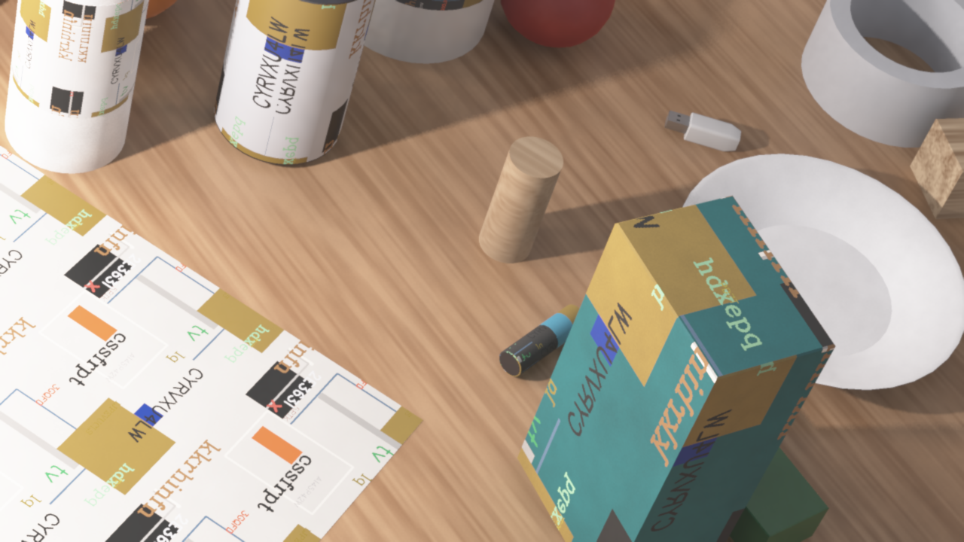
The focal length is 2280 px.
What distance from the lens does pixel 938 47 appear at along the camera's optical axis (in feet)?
4.341

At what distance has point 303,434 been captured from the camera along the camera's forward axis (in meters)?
1.058

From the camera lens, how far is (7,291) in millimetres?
1072

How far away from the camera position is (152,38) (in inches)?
47.29

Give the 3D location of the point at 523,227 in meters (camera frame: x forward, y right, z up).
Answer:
(1.137, 0.021, 0.022)

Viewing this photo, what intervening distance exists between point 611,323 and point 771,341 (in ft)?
0.253

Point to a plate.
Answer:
(852, 263)

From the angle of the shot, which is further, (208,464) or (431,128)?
(431,128)

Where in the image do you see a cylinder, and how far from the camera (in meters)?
[520, 199], 1.121 meters

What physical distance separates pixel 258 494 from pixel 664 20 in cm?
42.1

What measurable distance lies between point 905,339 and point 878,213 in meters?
0.081

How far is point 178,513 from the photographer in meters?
1.014

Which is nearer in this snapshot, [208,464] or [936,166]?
[208,464]

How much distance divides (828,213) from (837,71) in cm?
9.4

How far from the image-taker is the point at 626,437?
982mm

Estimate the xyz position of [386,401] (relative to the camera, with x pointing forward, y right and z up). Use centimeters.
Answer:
(108.2, -4.5, -6.2)

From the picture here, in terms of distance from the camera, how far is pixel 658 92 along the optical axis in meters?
1.265

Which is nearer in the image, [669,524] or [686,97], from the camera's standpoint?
[669,524]

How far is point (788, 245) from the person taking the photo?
120.6 centimetres
